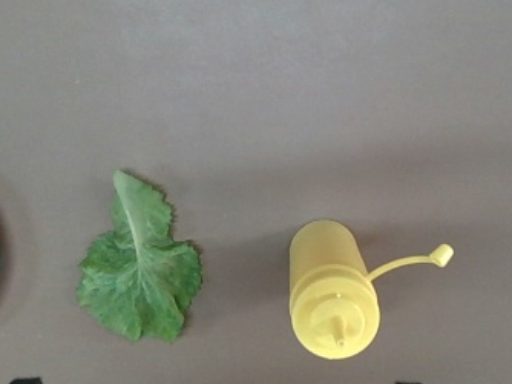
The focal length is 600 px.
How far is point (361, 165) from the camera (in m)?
0.557
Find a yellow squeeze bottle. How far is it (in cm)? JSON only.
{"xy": [333, 307], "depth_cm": 40.2}
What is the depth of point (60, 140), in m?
0.567
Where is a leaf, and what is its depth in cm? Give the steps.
Pixel: (143, 277)
Endpoints: (93, 242), (200, 284)
Span in pixels = √((200 − 93)² + (284 − 242)²) = 115 px
Real span ≈ 11.2 cm
Depth = focal length × real span ÷ span in pixels = 600 × 11.2 ÷ 115 = 58.4 cm
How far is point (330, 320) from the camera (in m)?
0.403
